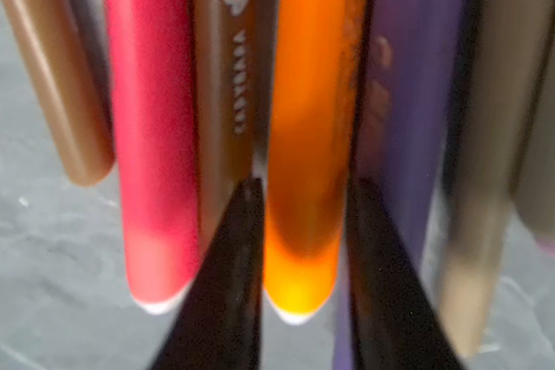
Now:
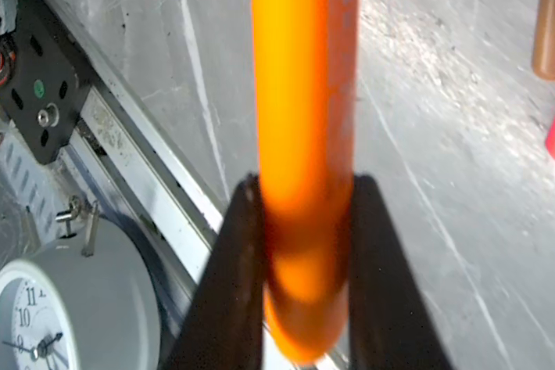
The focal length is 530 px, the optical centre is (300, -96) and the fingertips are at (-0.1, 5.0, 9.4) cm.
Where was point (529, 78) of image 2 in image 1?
[74, 186]
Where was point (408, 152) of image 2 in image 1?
out of view
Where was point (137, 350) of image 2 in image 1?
out of view
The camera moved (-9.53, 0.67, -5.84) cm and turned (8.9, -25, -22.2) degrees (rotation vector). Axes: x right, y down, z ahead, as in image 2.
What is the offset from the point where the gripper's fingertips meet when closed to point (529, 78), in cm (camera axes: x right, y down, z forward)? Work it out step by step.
Same point in image 1: (74, 186)
Lens distortion: small
Without the rotation = (74, 186) rotated by (-8.9, 25, 22.2) degrees = (206, 194)
Shift in x = 206 - 529 = -323 px
Pixels from centre = 206 - 300 = -94 px
Depth = (focal length * move right - pixels from centre * move ahead) / shift = (530 * (-9.53) - (-94) * (-5.84)) / (-323) = (-5050.9 - 548.96) / (-323) = -5599.86 / (-323) = 17.3 cm
Right of the camera: about 7.5 cm
Down from the camera: about 5.4 cm
Offset = (right, down, depth) - fingertips = (7.5, 5.4, 17.3) - (-0.1, 5.0, 9.4) = (7.6, 0.4, 7.9) cm
Between the fingers? no
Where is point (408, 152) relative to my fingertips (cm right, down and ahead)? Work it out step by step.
Same point in image 1: out of view, so can't triangulate
Estimated depth: about 20.5 cm
Right of the camera: about 4.2 cm
Down from the camera: about 9.0 cm
Offset = (right, down, depth) - fingertips = (4.2, 9.0, 20.5) - (-0.1, 5.0, 9.4) = (4.3, 4.0, 11.1) cm
Between the fingers? no
